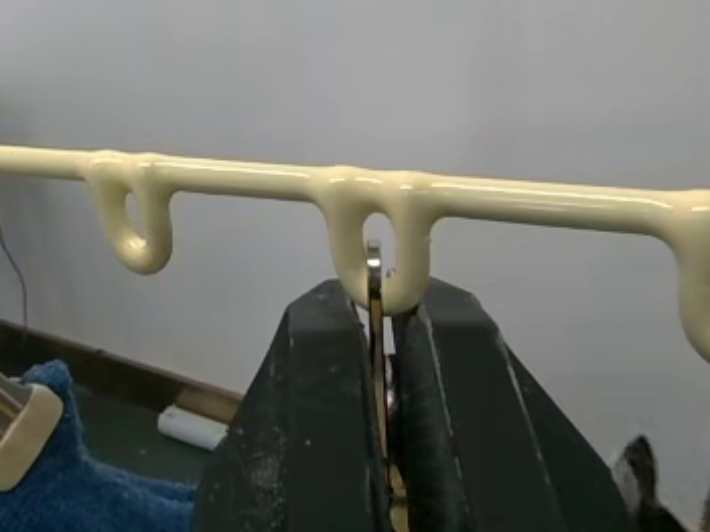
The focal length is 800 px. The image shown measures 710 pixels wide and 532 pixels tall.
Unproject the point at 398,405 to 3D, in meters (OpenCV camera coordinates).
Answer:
(0.004, 0.015, 0.086)

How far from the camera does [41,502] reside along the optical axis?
134mm

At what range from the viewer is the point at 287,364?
78mm

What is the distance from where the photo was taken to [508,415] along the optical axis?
0.07m

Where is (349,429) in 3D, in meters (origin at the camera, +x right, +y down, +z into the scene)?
(-0.001, 0.014, 0.069)

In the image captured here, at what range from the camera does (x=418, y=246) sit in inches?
3.58

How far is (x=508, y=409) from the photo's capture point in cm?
7.4

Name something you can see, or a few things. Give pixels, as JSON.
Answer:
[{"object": "rail", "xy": [222, 175]}]

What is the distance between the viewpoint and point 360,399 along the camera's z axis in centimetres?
7.3

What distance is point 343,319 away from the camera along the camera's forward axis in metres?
0.08

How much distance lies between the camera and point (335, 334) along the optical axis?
8.1 centimetres
